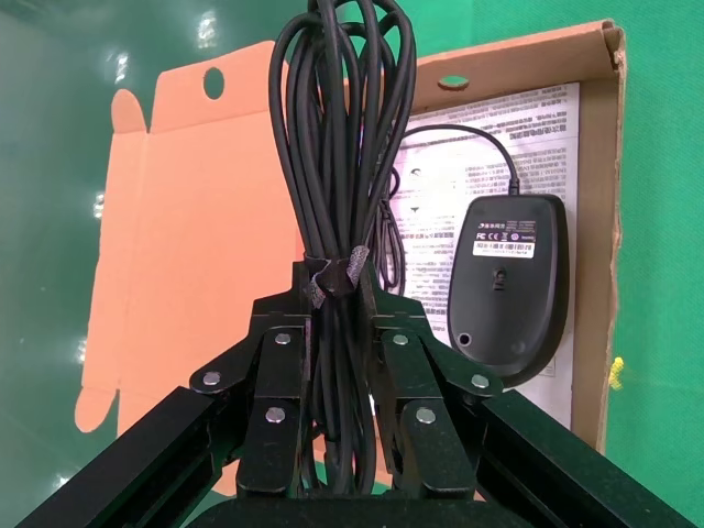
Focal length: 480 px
**Question:** What's the depth to point x=459, y=123, in metres?
**Answer:** 0.296m.

**Question:** whats closer to the camera point x=397, y=262 or point x=697, y=356
**Answer:** Point x=697, y=356.

**Question:** Any idea how far point x=697, y=356 is from point x=397, y=262, in metres?
**Answer:** 0.156m.

**Question:** For this image, determine the depth of point x=668, y=251. Use metres.
**Answer:** 0.240m.

**Question:** Quick one: depth of point x=596, y=34, in metres?
**Answer:** 0.220m.

